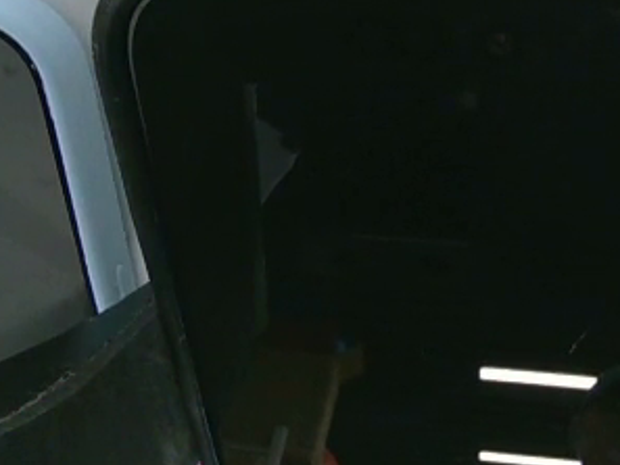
distance from the spot at pixel (34, 463) to the spot at pixel (67, 299)? Give it in centimeters.
Answer: 6.5 centimeters.
Compute the norm of the vector from the spot at pixel (314, 263) to the spot at pixel (368, 61). Give it in centimeters.
Answer: 3.1 centimeters.
Which is closer: the spot at pixel (368, 61), the spot at pixel (67, 299)?
Answer: The spot at pixel (368, 61).
